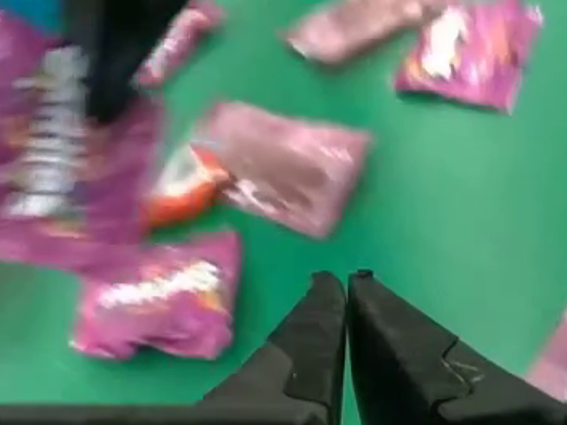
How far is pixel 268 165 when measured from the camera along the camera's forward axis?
0.949ft

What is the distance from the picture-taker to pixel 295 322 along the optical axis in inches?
3.20

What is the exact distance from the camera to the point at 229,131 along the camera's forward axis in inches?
12.24

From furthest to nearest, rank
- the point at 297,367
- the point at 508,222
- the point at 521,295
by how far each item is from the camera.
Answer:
1. the point at 508,222
2. the point at 521,295
3. the point at 297,367

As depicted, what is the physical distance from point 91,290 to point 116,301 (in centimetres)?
1.9

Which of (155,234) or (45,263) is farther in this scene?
(155,234)

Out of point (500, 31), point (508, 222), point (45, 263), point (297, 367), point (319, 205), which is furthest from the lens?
point (500, 31)

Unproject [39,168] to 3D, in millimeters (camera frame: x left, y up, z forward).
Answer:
(80, 15, 173)

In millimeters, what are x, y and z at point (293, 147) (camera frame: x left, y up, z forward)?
(-6, 36, 291)

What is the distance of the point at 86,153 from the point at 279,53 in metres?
0.200

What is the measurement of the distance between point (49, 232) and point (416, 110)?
202 millimetres

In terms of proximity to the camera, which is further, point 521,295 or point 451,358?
point 521,295

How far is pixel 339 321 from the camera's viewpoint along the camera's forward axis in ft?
0.268

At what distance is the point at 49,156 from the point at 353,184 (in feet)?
0.490

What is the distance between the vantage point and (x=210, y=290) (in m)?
0.244

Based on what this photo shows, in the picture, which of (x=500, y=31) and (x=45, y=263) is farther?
(x=500, y=31)

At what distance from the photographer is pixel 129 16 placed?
17.5 centimetres

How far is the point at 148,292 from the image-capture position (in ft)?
0.822

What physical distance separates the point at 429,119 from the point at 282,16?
0.498 ft

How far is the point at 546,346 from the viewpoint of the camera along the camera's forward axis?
20.1 centimetres

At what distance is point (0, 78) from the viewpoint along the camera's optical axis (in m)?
0.166

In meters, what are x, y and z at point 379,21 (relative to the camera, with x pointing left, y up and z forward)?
(-0.062, 0.124, 0.336)

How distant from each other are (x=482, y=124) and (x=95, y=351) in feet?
0.731
